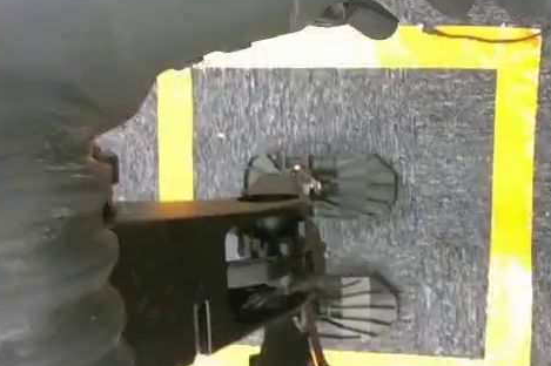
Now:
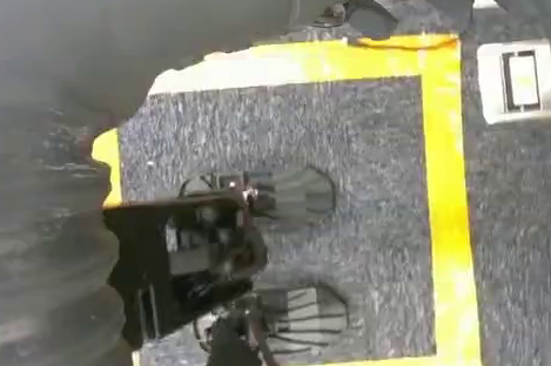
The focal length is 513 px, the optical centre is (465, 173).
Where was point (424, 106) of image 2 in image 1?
[497, 102]
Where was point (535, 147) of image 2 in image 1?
out of view
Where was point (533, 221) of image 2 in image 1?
out of view
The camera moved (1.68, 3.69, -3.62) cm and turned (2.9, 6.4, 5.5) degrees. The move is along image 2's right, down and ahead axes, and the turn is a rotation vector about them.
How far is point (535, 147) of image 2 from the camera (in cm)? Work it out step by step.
Same point in image 1: out of view, so can't triangulate
Estimated depth ≈ 77.1 cm
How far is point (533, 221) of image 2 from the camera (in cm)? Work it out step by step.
Same point in image 1: out of view, so can't triangulate
Estimated depth ≈ 78.0 cm
